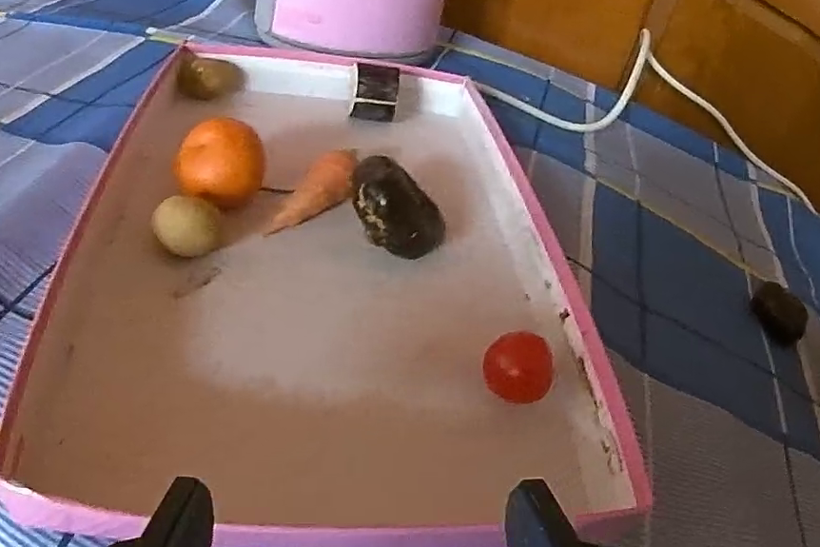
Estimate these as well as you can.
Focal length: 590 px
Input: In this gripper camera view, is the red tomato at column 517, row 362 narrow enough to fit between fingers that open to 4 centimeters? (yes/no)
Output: yes
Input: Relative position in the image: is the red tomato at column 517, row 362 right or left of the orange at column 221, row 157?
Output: right
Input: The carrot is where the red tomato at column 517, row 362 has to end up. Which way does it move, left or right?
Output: left
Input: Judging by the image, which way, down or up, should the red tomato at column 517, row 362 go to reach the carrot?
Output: up
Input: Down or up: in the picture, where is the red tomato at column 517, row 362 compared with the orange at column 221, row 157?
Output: down
